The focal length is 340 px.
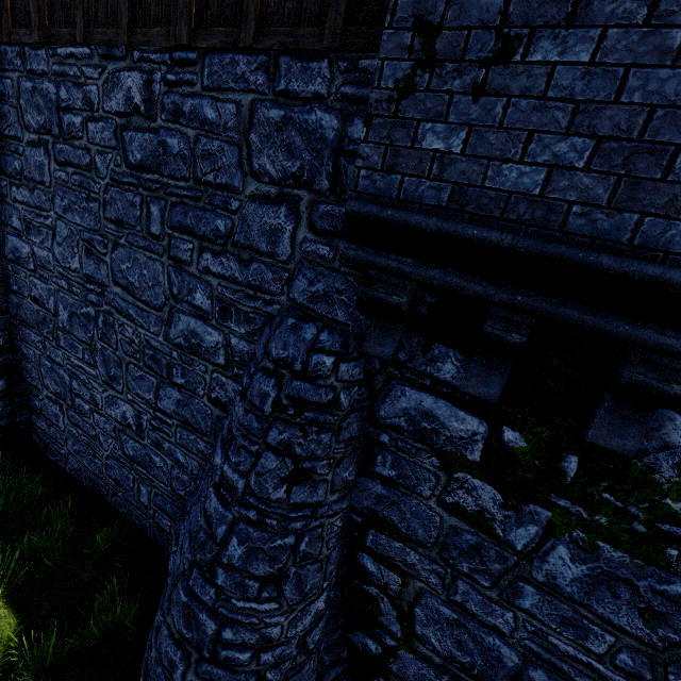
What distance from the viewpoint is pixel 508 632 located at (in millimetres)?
3561

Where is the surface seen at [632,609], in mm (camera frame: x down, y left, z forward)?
(2344, -2548, 2971)

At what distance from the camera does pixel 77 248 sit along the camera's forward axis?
19.0 feet

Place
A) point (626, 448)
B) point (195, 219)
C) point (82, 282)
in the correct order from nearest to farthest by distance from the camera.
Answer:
point (626, 448), point (195, 219), point (82, 282)

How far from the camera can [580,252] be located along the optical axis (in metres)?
2.19

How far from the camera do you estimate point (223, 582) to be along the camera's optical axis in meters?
3.54

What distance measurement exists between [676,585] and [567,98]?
382cm

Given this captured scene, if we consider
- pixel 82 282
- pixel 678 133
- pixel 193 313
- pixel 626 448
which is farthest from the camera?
pixel 82 282

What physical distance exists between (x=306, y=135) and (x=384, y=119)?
114 cm

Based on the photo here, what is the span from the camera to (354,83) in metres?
3.17

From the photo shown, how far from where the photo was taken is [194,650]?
3645 mm

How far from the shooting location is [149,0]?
4.00m

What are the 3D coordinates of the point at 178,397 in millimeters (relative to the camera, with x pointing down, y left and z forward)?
(891, 2541, 5332)

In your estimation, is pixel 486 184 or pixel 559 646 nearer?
pixel 486 184

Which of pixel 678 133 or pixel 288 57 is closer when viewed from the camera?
pixel 678 133

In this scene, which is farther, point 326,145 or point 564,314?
point 326,145

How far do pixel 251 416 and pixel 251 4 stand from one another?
4150 millimetres

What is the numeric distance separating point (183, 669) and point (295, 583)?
1.55 metres

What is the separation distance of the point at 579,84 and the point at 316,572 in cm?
476

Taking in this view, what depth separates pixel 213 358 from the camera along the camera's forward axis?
479cm

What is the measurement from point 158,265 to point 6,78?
4.52 m

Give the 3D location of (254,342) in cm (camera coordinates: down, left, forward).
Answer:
(2, 110, 438)

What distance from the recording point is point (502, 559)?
11.3 ft
